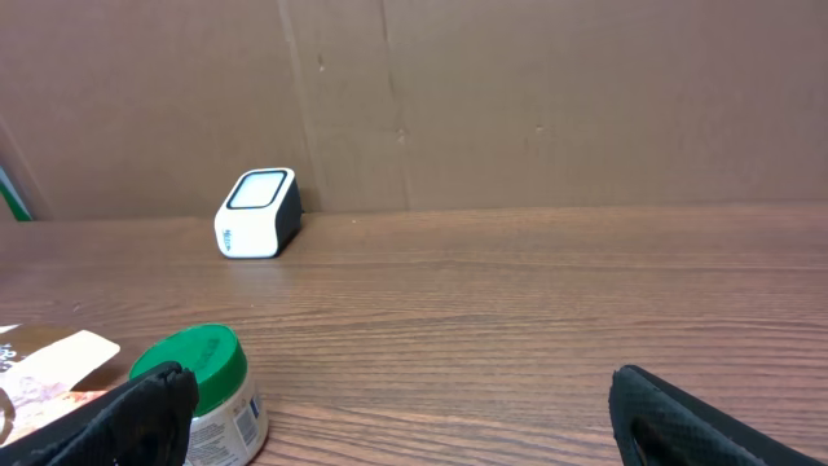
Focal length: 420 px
[INFO] the jar left/right from fingers: 11.5 centimetres to the left
[INFO] Wrist image vertical direction from the gripper's centerline for the jar: down
[INFO] jaw tips to the jar forward along the gripper's axis: 11.5 centimetres
